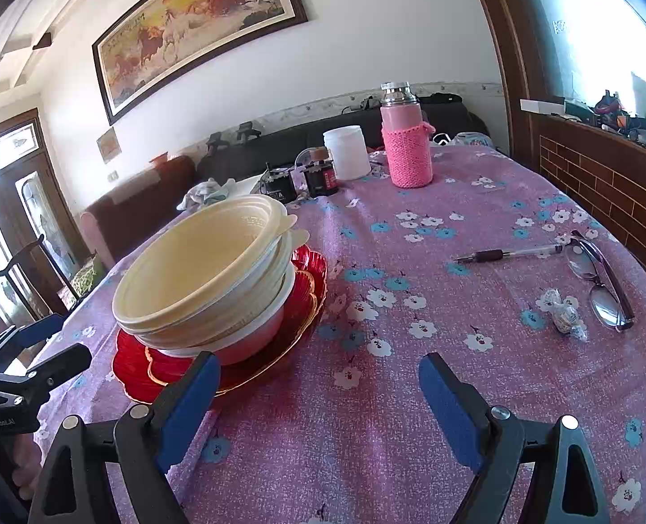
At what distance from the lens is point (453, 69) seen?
4.270ft

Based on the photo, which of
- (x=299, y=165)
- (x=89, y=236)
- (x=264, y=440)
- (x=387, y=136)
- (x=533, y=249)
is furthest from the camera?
(x=89, y=236)

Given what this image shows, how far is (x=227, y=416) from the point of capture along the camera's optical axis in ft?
0.537

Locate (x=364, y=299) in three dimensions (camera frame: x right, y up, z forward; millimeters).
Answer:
(37, -33, 240)

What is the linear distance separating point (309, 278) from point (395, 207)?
0.225 m

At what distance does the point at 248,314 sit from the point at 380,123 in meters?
1.531

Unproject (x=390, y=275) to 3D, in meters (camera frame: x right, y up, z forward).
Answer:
(0.065, -0.013, 0.259)

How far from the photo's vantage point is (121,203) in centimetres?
123.4

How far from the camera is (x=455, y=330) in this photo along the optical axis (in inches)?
7.21

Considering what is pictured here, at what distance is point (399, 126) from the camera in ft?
1.310

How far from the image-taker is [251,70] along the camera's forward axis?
1496 millimetres

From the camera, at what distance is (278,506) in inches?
4.03

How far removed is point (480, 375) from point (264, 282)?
0.150m

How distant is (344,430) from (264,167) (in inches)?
65.18

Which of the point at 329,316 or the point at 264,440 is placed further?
the point at 329,316

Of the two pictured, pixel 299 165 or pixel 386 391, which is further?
pixel 299 165

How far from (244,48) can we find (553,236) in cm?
201.9

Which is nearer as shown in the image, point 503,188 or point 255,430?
point 255,430

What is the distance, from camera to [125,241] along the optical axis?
1275 mm

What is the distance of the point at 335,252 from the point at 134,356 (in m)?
0.241

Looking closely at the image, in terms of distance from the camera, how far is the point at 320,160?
1.641ft

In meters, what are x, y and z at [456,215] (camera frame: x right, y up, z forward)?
(0.176, 0.064, 0.329)

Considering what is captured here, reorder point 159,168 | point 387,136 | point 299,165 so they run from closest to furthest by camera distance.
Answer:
point 387,136
point 299,165
point 159,168
